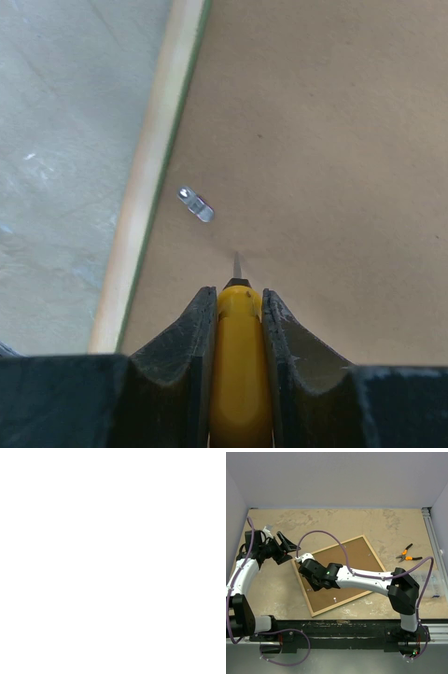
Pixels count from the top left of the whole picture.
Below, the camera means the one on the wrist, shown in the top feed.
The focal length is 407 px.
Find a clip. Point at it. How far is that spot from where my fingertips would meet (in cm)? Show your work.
Where the fingertips would meet: pixel (242, 301), depth ~ 14.8 cm
Clip: pixel (197, 204), depth ~ 21.2 cm
Forward = object depth - fingertip depth = 21.2 - 14.8 = 6.4 cm
Right of the fingertips ~ -2.4 cm
Down from the fingertips ~ -3.9 cm
Total distance = sqrt(forward**2 + right**2 + down**2) = sqrt(6.4**2 + (-2.4)**2 + (-3.9)**2) = 7.9 cm
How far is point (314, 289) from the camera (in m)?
0.222
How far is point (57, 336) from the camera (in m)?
0.240
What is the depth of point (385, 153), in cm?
20.6
